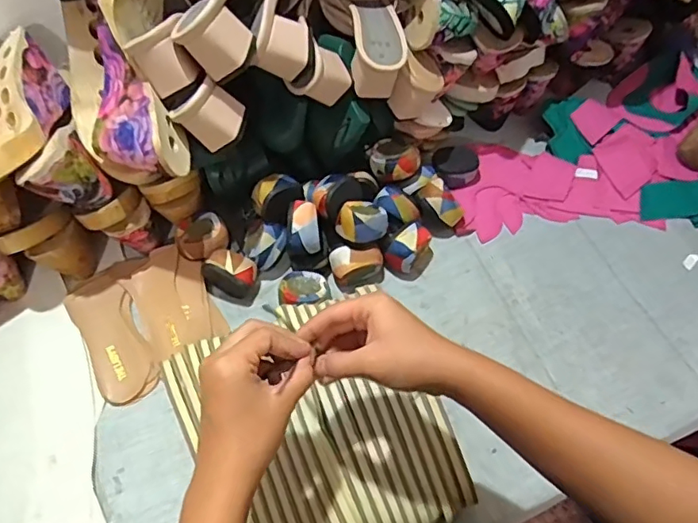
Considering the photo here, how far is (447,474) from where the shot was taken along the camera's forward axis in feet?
1.628

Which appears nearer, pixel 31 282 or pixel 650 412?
pixel 650 412

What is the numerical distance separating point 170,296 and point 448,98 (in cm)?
43.7

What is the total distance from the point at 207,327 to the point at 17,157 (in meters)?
0.263

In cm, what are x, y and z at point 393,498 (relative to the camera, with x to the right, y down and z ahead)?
(3.9, 21.3, 48.7)

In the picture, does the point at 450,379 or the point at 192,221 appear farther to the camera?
the point at 192,221

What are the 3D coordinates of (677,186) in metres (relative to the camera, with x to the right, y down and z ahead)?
(0.432, -0.098, 0.713)

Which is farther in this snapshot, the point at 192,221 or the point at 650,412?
the point at 192,221

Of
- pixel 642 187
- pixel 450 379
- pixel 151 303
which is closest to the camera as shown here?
pixel 450 379

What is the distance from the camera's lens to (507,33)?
61.4 cm

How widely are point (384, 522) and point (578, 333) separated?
0.307m

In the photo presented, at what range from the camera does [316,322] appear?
0.415 meters

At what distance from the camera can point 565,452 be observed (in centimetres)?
34.8

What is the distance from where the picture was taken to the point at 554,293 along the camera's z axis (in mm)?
653

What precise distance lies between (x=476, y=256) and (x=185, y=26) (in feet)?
1.379

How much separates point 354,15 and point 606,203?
0.405 meters

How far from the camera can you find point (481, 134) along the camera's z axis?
2.709ft

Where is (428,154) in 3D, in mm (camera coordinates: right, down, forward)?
(110, -147, 749)

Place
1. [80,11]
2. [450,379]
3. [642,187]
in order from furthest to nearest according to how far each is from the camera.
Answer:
1. [642,187]
2. [80,11]
3. [450,379]

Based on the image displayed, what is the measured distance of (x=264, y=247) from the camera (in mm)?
653

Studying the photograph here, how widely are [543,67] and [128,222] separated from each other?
1.864 ft

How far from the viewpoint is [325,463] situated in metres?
0.497

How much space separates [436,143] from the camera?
76.0 cm
